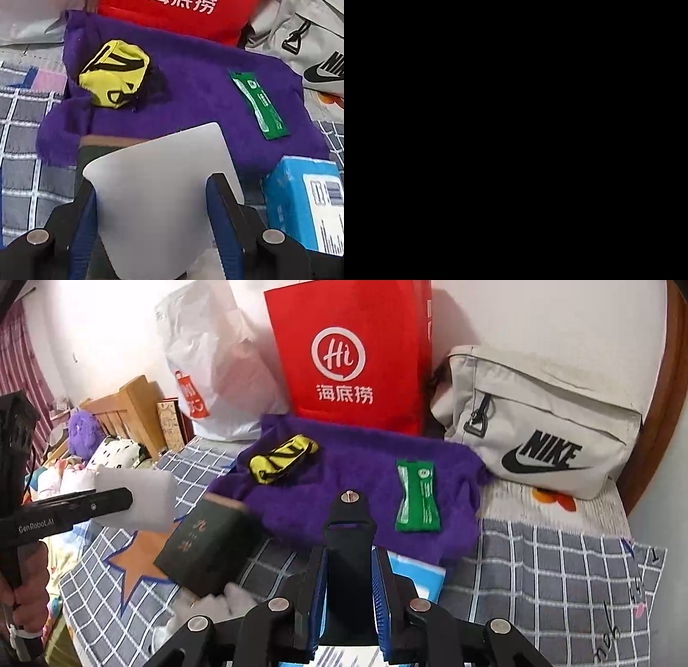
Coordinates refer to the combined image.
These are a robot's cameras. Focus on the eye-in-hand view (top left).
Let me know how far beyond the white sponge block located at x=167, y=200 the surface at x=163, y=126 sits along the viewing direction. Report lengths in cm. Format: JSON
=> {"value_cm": 23.1}
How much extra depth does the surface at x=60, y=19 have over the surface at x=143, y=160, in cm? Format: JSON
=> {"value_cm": 22.7}
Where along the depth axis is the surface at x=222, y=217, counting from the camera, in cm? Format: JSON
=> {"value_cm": 9.6}
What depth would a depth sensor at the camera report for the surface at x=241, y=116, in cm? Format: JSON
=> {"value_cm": 40.2}
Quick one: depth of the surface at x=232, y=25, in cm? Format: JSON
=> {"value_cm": 41.8}
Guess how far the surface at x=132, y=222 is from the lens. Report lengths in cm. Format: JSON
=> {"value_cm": 11.1}
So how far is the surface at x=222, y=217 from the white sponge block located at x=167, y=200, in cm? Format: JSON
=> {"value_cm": 2.7}
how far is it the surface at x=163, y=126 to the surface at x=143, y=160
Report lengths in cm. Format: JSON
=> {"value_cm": 23.4}
